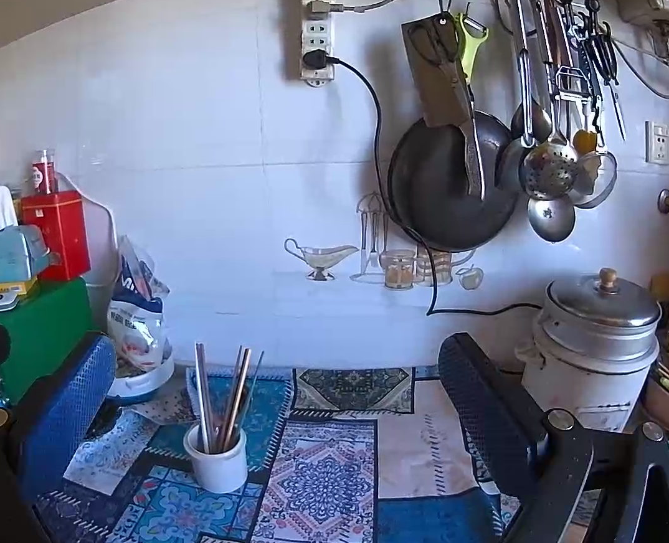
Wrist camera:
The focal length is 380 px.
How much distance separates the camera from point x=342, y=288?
711 mm
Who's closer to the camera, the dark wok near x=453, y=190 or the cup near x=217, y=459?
the cup
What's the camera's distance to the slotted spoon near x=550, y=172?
536 mm
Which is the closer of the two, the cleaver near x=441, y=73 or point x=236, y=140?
the cleaver near x=441, y=73
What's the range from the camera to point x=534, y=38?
470 mm
